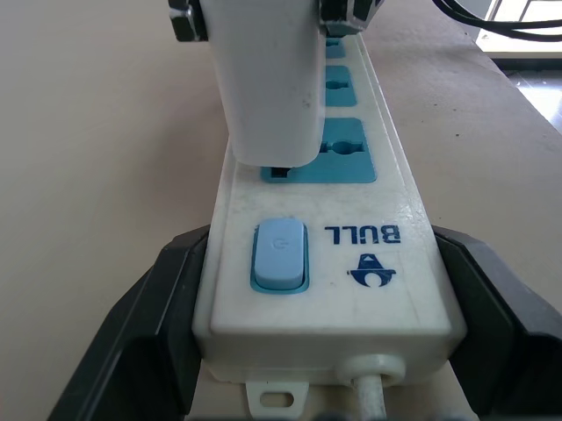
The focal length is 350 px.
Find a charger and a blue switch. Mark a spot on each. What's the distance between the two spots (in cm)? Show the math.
Charger: pixel (267, 79), depth: about 7.4 cm
Blue switch: pixel (279, 253), depth: about 7.6 cm
Offset across the image: about 3.8 cm
Depth offset = 7.6 - 7.4 = 0.2 cm
Distance = sqrt(offset across the image^2 + depth offset^2) = sqrt(3.8^2 + 0.2^2) = 3.8 cm
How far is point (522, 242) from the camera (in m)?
0.121
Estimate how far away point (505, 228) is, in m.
0.125
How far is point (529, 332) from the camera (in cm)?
5.8
